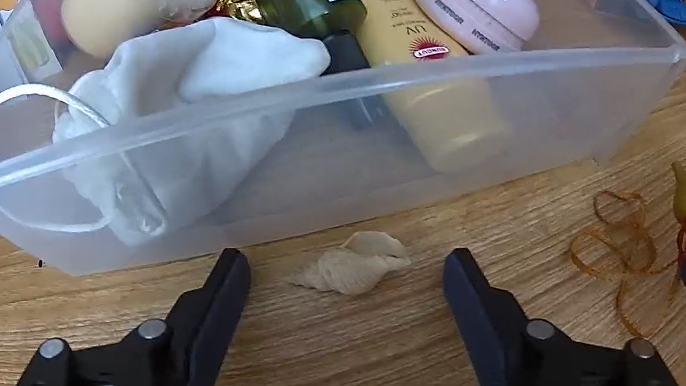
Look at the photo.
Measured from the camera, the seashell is 0.115m away.
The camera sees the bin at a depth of 0.072m.
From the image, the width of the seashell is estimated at 0.018m.
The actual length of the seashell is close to 0.032m.
